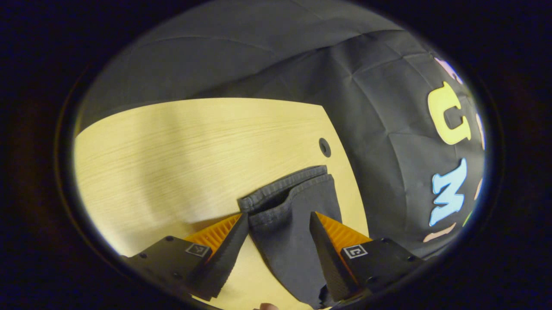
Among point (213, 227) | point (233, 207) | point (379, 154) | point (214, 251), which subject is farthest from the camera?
point (379, 154)

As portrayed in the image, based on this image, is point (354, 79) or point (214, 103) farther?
point (354, 79)

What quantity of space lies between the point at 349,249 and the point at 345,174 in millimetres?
380

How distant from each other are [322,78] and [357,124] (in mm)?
371

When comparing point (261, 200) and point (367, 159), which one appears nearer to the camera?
point (261, 200)

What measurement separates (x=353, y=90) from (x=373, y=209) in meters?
0.701

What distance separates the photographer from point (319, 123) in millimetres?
399

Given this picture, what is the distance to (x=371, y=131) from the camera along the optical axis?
516mm

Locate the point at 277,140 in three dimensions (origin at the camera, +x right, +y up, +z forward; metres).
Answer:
(0.002, 0.034, 0.256)

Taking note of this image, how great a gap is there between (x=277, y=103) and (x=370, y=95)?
20.81 inches

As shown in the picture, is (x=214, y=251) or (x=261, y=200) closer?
(x=214, y=251)

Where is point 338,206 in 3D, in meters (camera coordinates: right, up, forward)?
(0.153, -0.139, 0.290)

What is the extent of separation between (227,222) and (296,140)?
9.05 inches

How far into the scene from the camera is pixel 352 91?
545mm

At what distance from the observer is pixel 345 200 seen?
1.132 ft

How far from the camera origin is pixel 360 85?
50.8 centimetres

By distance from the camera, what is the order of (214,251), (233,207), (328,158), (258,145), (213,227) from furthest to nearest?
(328,158) → (258,145) → (233,207) → (213,227) → (214,251)

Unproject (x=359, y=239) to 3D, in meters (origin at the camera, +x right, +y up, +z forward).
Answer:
(0.065, -0.074, 0.074)

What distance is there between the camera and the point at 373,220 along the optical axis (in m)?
0.518

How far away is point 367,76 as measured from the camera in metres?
0.467

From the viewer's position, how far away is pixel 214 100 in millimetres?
199

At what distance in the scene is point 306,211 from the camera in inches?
8.42

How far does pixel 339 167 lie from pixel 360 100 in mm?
443
